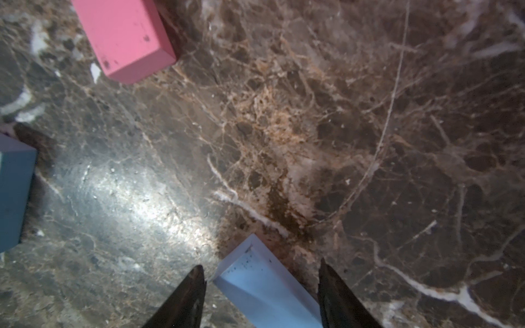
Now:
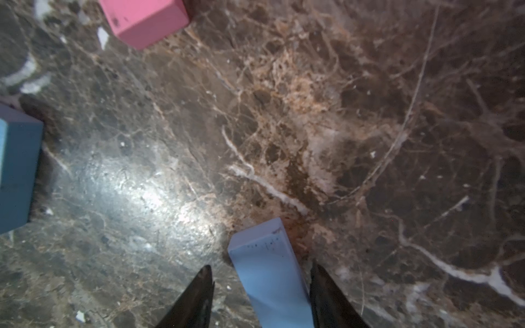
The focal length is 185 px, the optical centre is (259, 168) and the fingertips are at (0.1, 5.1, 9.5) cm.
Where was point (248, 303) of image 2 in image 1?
[233, 321]
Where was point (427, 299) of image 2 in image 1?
[402, 316]
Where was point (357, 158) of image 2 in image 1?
[333, 185]
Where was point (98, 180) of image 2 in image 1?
[88, 203]
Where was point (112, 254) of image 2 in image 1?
[102, 274]
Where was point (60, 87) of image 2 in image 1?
[53, 117]
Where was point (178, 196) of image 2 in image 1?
[166, 219]
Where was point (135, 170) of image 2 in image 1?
[124, 194]
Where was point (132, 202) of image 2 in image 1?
[121, 224]
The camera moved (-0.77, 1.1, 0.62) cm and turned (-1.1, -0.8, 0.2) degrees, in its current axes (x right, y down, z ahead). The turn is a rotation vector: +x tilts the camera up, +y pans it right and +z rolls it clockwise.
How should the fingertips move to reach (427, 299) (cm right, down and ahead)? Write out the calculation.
Match in image 1: (402, 316)
Lens distortion: small
With the camera's turn undone = (402, 316) rotated by (1.1, 0.8, -0.2) degrees = (404, 311)
Parallax in x = 404 - 427 = -23 px
Pixels from centre = 404 - 259 = 145 px
Depth = (focal length * move right - pixels from centre * move ahead) / parallax = (185 * (-0.77) - 145 * 0.62) / (-23) = (-142.45 - 89.9) / (-23) = -232.35 / (-23) = 10.1 cm
Right of the camera ~ 9.3 cm
Down from the camera ~ 6.7 cm
Offset = (right, down, depth) - fingertips = (9.3, 6.7, 10.1) - (0.1, 5.1, 9.5) = (9.2, 1.6, 0.6) cm
Between the fingers? no
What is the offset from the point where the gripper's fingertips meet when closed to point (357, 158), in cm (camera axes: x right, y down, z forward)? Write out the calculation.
Match in image 1: (333, 185)
Lens distortion: small
With the camera's turn undone = (333, 185) rotated by (1.1, 0.8, -0.2) degrees = (336, 181)
Parallax in y = 181 - 158 = 23 px
Pixels from centre = 181 - 168 = 13 px
Depth = (focal length * move down - pixels from centre * move ahead) / parallax = (185 * 1.1 - 13 * 0.62) / 23 = (203.5 - 8.06) / 23 = 195.44 / 23 = 8.5 cm
Right of the camera = (x - centre x) * depth / focal length = (357 - 259) * 8.5 / 185 = 4.5 cm
Down from the camera = (y - centre y) * depth / focal length = (158 - 168) * 8.5 / 185 = -0.5 cm
Offset = (right, down, depth) - fingertips = (4.5, -0.5, 8.5) - (0.1, 5.1, 9.5) = (4.4, -5.6, -1.0) cm
Between the fingers? no
